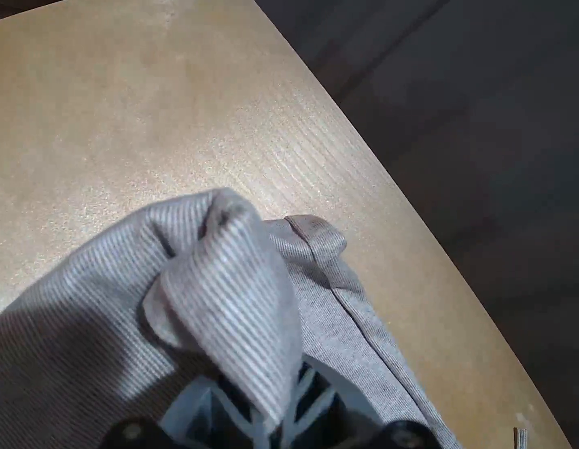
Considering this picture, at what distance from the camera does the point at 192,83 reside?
271 mm

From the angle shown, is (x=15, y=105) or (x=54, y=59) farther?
(x=54, y=59)

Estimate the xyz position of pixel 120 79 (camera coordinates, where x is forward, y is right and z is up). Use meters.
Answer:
(0.242, -0.107, 0.093)

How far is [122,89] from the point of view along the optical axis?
0.241 meters

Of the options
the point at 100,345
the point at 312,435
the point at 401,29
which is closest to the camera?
the point at 312,435

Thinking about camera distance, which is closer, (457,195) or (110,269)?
(110,269)

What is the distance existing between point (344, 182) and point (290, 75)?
0.100 meters

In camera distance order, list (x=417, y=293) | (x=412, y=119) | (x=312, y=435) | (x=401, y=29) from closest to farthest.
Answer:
(x=312, y=435)
(x=417, y=293)
(x=401, y=29)
(x=412, y=119)

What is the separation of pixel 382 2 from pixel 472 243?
577 mm

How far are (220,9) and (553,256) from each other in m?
0.854

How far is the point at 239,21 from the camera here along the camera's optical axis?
0.318 metres

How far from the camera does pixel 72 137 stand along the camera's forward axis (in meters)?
0.213

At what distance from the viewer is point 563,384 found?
961 millimetres

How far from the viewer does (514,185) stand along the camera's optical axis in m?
0.804

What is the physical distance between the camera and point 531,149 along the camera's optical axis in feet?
2.444

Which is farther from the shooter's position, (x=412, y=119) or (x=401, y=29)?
(x=412, y=119)

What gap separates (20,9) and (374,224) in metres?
1.240

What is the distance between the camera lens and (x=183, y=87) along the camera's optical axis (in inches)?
10.45

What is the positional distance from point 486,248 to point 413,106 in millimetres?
378

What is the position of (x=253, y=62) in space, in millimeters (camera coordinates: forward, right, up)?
(310, -28, 129)

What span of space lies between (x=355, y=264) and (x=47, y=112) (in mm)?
223

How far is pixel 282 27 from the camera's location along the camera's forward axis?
944mm

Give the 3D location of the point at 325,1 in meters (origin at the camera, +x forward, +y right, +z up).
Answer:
(0.844, 0.080, 0.489)
